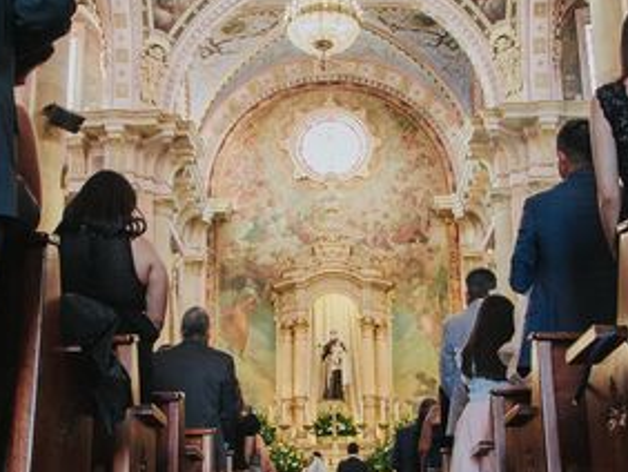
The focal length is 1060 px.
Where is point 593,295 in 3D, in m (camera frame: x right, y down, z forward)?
(0.93, 0.20, 3.56)

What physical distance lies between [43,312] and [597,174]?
1.48 m

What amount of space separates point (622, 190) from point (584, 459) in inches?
31.3

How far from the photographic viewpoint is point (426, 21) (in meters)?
15.9

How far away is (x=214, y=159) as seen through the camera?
17727 mm

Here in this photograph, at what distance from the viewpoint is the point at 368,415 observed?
54.6 ft

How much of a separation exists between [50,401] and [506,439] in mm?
1854

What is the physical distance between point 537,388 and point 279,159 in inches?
596

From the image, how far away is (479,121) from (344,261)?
4828mm

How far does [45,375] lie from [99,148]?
11.0 m

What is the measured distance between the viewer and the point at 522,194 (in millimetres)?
12456

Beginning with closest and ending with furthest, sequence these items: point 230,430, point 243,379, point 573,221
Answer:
point 573,221
point 230,430
point 243,379

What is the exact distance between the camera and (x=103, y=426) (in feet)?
9.60

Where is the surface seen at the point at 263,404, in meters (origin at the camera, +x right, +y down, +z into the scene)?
(-0.81, 2.70, 17.00)

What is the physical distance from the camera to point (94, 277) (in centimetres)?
355

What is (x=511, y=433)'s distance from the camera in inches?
141

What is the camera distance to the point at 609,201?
9.13ft

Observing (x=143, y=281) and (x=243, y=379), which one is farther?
(x=243, y=379)

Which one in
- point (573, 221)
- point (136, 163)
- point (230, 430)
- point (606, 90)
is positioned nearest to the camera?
point (606, 90)

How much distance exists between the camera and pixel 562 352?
297 cm

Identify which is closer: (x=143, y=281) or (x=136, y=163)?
(x=143, y=281)

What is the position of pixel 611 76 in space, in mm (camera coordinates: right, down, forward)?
(2109, -1130, 7581)
